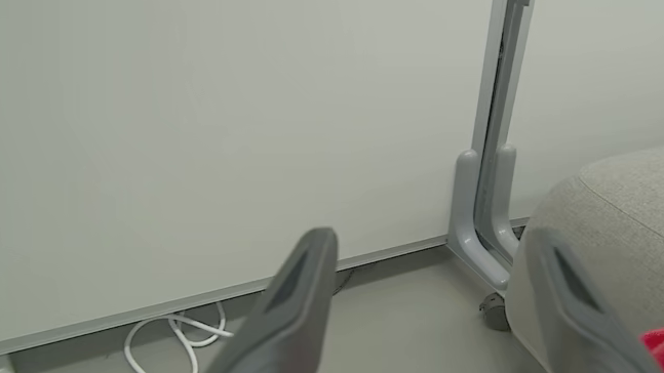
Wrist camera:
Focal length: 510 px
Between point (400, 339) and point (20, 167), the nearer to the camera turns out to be point (20, 167).
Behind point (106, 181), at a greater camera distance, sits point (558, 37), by 111 mm.
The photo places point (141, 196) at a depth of 674 mm.
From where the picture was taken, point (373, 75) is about 697 mm away.
